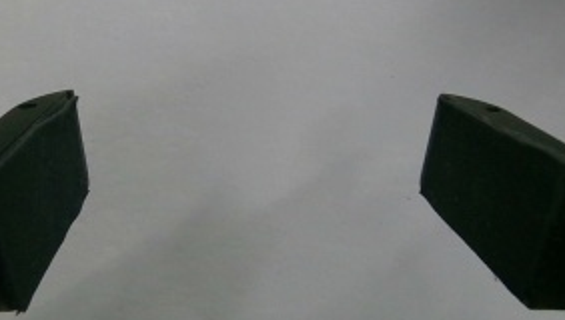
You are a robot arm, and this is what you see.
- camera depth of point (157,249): 12.8 cm
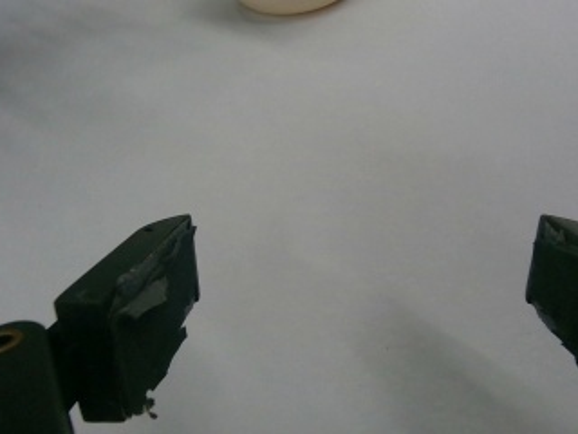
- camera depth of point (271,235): 17.4 cm
